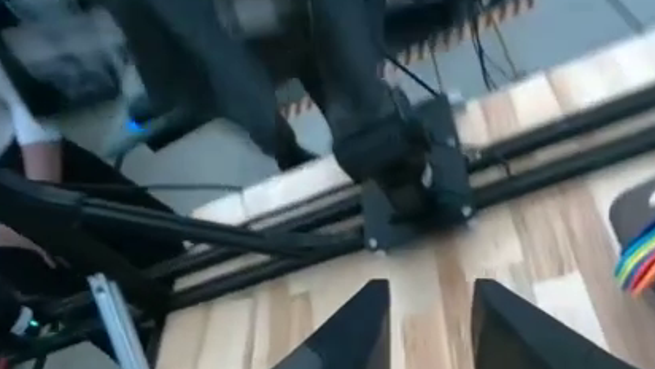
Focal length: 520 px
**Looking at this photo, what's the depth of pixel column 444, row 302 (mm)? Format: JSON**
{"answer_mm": 482}

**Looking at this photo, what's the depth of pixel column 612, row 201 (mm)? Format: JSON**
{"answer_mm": 452}

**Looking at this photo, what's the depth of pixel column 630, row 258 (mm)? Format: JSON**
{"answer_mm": 322}

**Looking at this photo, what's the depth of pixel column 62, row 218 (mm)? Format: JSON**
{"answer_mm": 556}

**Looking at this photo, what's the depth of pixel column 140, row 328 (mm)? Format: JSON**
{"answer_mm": 680}

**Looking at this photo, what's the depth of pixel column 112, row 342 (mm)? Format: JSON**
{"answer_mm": 683}

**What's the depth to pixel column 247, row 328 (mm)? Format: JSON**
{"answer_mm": 600}

